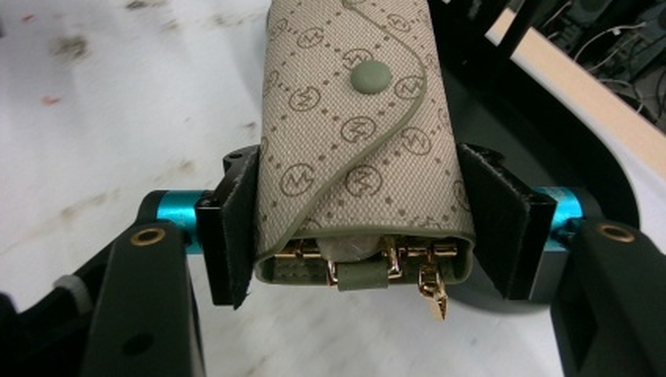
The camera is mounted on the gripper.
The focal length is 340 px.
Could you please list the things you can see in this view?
A patterned pouch with gold-coloured hardware, black gripper jaws with blue parts, a whitish surface, a black object behind, and some cables

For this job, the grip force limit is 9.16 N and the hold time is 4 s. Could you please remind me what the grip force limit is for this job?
The grip force limit for this job is 9.16 N.

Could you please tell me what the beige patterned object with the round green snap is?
A small pouch or key case

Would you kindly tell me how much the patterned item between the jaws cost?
Sorry, the photo can't tell me its price.

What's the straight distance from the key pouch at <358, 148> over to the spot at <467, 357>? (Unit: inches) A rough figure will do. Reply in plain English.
I'd say 6 inches.

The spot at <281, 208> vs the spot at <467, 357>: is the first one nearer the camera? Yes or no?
yes

